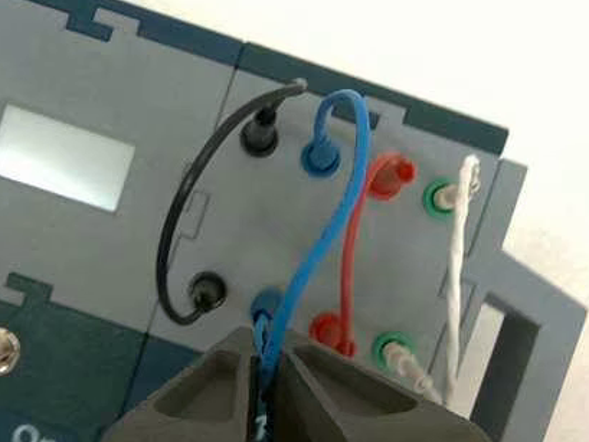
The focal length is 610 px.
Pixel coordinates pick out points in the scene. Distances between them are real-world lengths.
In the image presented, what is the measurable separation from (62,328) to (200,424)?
142 millimetres

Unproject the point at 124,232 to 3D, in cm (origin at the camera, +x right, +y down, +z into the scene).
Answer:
(-6.0, 0.4, 21.1)

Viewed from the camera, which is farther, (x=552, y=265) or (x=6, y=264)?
(x=552, y=265)

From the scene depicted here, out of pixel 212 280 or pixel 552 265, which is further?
pixel 552 265

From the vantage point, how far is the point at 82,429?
0.21m

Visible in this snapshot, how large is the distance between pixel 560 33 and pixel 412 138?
0.14 m

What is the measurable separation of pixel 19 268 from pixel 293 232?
9.8 cm

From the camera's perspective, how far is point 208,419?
87mm

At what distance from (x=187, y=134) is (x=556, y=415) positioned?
233mm

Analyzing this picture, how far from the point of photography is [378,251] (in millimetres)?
220

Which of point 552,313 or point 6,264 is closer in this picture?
point 6,264

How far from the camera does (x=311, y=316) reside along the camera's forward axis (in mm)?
217

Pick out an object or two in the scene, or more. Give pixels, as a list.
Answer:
- black wire (170, 218)
- white wire (455, 281)
- blue wire (359, 163)
- red wire (347, 259)
- blue socket (268, 305)

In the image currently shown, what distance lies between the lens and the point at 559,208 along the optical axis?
0.32 metres

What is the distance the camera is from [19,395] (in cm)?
20.5

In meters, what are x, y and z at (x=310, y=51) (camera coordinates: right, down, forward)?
(0.007, -0.082, 0.302)

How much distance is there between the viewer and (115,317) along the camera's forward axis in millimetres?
210

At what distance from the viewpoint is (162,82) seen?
0.698 ft
